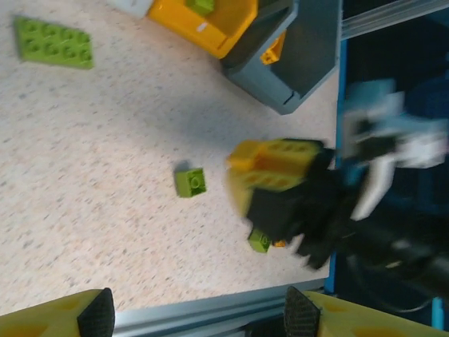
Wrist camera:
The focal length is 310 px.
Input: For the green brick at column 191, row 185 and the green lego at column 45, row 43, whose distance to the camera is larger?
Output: That would be the green brick.
